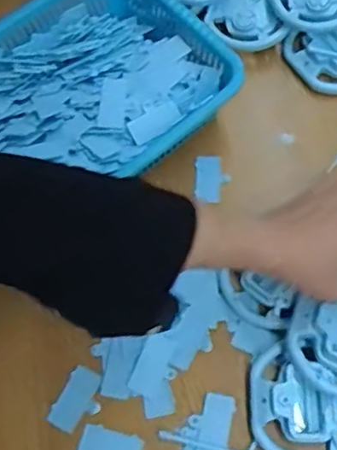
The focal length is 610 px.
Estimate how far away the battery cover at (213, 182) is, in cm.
62.7
